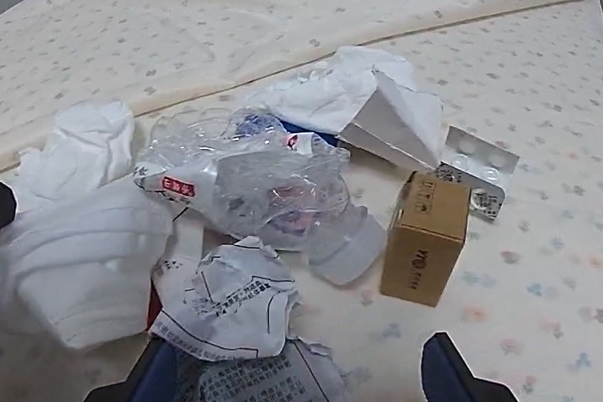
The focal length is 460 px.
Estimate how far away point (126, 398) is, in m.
0.083
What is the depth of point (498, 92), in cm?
30.3
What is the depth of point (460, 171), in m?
0.215
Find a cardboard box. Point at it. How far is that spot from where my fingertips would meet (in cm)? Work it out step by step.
Where the fingertips would meet: pixel (301, 348), depth ≈ 12.9 cm
Cardboard box: pixel (429, 223), depth ≈ 16.4 cm
Forward = object depth − fingertip depth = 16.4 − 12.9 = 3.5 cm
Right of the fingertips ≈ 4.7 cm
Down from the fingertips ≈ -3.6 cm
Total distance = √(forward² + right² + down²) = √(3.5² + 4.7² + (-3.6)²) = 6.9 cm
